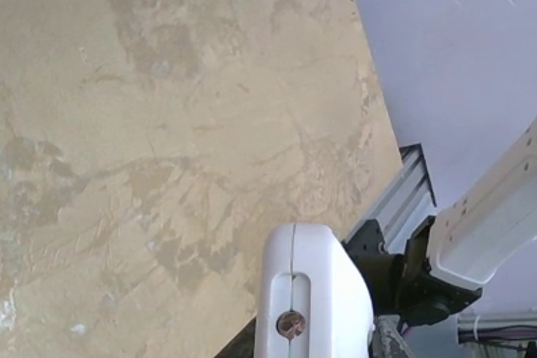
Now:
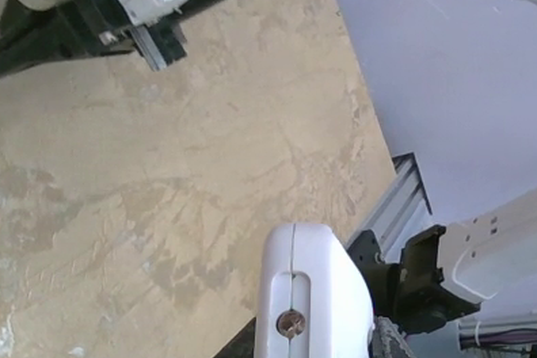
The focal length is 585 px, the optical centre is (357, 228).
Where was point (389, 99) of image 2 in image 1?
[399, 89]
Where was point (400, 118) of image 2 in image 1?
[409, 109]
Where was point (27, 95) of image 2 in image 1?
[37, 65]
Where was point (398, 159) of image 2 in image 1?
[405, 149]
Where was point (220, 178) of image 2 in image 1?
[228, 160]
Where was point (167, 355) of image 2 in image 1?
[168, 337]
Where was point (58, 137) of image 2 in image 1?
[68, 110]
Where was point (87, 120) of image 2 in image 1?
[97, 93]
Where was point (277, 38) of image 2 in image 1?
[290, 21]
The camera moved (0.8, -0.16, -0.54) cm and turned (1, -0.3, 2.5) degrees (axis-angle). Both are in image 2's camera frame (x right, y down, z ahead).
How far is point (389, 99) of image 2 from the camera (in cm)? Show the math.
Same point in image 1: (399, 89)
Lens distortion: small
Without the rotation = (399, 89) rotated by (-1, 0.3, -2.5) degrees = (396, 98)
Disparity in x = 396 - 389 = 7 px, too small to triangulate
Depth by eye ~ 82.1 cm
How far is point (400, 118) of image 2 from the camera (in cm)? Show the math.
Same point in image 1: (409, 109)
Lens distortion: small
Without the rotation = (409, 109) rotated by (-1, 0.3, -2.5) degrees = (407, 117)
Disparity in x = 407 - 400 = 7 px, too small to triangulate
Depth by eye ~ 83.0 cm
